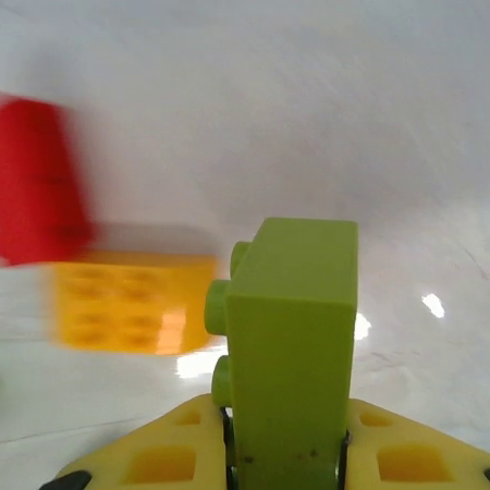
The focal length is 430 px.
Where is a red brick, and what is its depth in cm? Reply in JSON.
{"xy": [27, 179], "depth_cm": 12.1}
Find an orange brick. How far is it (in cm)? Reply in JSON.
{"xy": [130, 301], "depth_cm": 14.1}
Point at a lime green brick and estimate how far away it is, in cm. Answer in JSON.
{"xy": [289, 315], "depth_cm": 6.0}
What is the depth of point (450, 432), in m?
0.174
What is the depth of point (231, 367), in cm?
6.5
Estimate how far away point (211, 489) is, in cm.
5.7
